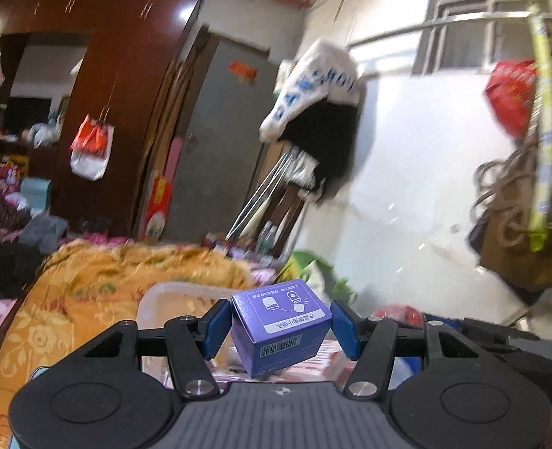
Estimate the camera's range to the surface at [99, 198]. ~195.1 cm
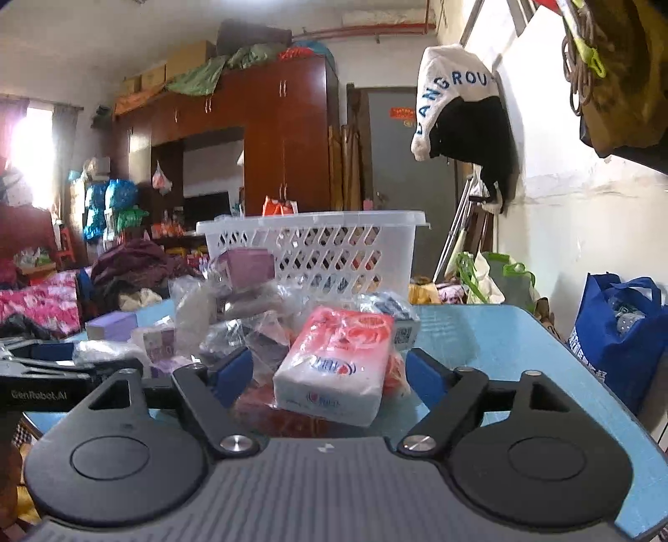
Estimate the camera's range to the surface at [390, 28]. ~237.5 cm
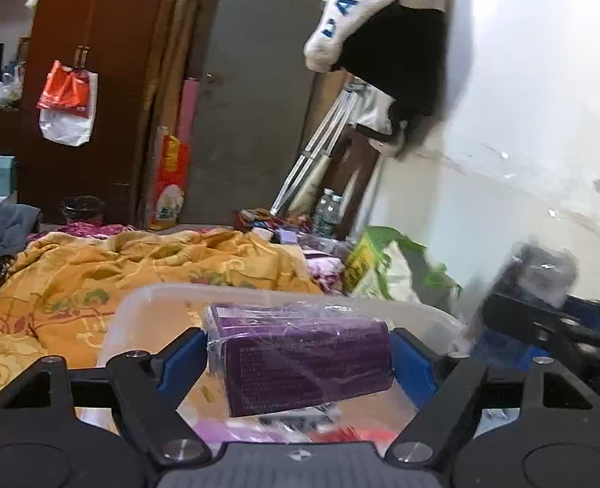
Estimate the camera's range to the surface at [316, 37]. ~103.4 cm
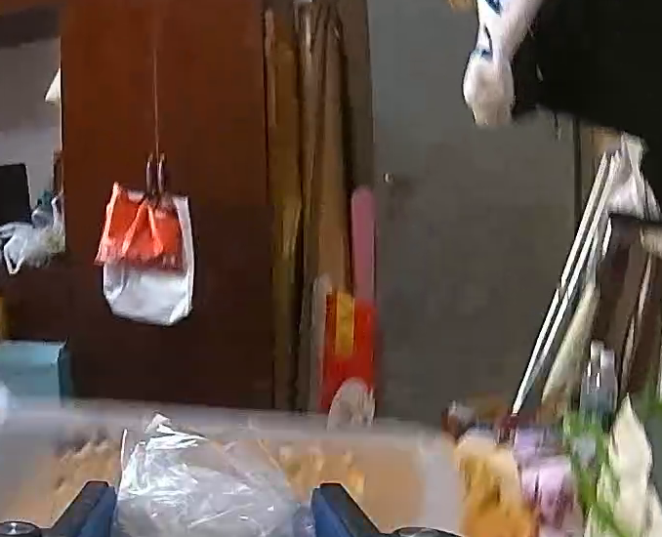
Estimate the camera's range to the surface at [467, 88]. ~121.0 cm
